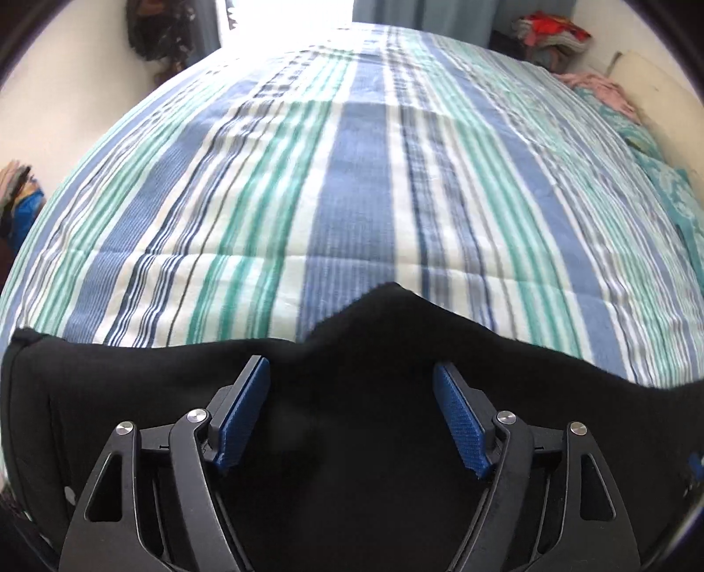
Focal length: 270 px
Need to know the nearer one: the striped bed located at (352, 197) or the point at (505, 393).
I'd say the point at (505, 393).
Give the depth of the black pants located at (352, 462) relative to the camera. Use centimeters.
Maybe 9.9 cm.
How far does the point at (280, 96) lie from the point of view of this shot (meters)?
About 0.294 m from the camera.
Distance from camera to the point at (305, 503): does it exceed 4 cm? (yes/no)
Yes.
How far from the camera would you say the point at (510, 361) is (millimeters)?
Estimated at 110 mm.
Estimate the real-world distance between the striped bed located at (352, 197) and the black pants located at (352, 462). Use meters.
Roughly 0.170 m.
